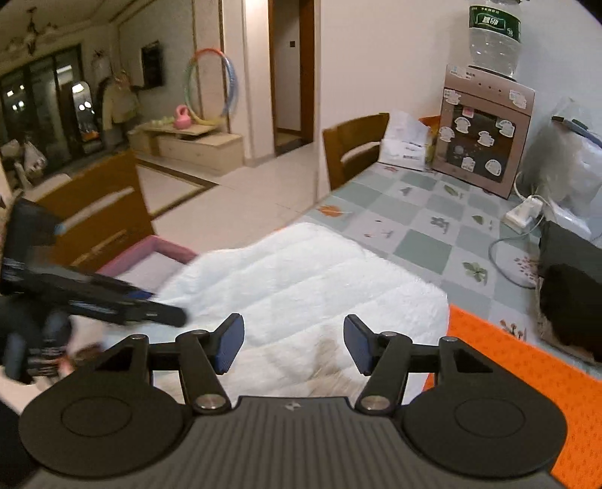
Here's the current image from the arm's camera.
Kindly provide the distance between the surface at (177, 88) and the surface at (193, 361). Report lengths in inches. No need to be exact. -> 149
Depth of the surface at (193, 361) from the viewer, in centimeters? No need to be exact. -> 7
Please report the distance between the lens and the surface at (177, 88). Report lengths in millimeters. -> 2897
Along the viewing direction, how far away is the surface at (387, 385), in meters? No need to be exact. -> 0.06
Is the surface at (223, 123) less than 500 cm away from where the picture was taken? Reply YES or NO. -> YES
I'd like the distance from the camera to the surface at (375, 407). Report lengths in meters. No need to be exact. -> 0.05
